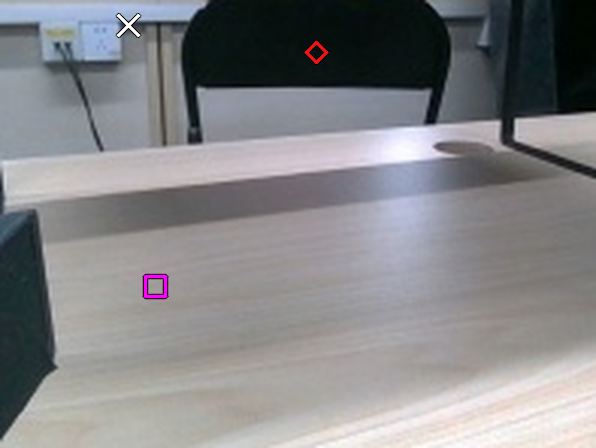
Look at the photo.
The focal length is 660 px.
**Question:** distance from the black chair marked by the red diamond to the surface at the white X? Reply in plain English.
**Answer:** The actual distance between the black chair marked by the red diamond and the surface at the white X is close to 0.684 metres.

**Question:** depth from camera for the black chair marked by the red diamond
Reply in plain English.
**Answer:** The z-distance from the camera to the black chair marked by the red diamond is 1.007 metres.

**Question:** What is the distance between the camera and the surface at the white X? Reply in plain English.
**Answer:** The surface at the white X lies at roughly 1.508 metres from the camera.

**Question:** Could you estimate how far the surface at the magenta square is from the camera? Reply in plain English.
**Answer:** Looking through the camera, the surface at the magenta square is about 0.331 metres away.

